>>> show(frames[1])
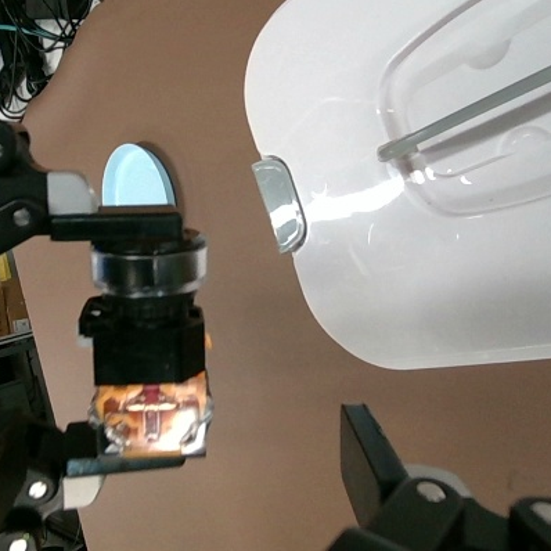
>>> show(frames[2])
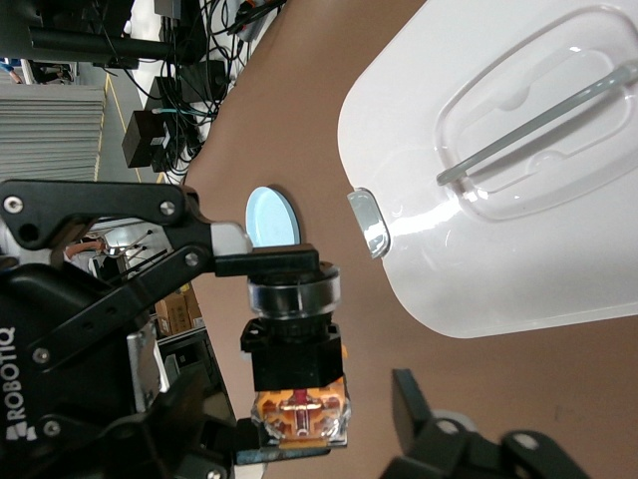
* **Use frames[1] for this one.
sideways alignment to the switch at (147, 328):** 14 millimeters to the left.
